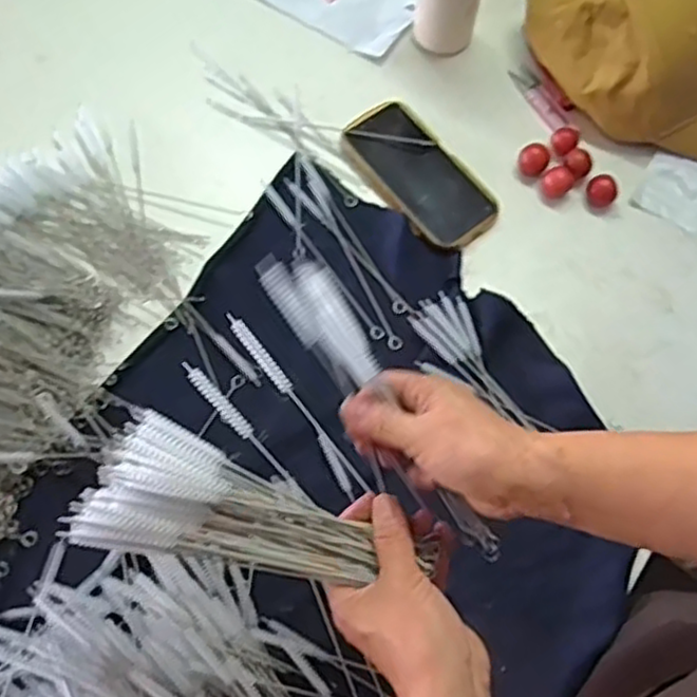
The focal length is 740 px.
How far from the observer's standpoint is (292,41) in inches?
30.45

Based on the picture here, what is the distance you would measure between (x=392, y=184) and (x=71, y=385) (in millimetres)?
349

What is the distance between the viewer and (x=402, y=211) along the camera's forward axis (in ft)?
2.335

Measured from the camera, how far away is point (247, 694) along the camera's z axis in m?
0.537

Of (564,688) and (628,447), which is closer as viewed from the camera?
(628,447)

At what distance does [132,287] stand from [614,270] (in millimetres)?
450

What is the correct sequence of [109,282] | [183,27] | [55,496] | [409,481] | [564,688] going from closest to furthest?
[409,481]
[564,688]
[55,496]
[109,282]
[183,27]

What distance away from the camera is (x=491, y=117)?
755mm

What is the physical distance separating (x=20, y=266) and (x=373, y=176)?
0.334m

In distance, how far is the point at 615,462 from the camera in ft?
1.225

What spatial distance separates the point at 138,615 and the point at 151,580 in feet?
0.085

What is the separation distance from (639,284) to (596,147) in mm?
145

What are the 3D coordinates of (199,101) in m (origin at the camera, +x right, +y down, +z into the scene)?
(-0.152, -0.250, 0.747)

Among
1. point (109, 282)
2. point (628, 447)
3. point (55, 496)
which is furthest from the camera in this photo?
point (109, 282)

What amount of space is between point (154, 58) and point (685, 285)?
57.6cm

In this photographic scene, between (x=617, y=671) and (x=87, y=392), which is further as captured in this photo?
(x=87, y=392)

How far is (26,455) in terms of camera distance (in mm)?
584

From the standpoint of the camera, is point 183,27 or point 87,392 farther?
point 183,27

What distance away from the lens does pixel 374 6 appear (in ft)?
2.593

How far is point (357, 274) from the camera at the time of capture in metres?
0.689

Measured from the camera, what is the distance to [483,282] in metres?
0.680

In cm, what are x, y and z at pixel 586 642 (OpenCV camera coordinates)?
(18.1, 22.3, 56.5)

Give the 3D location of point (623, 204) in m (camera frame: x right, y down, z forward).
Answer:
(0.267, -0.140, 0.719)
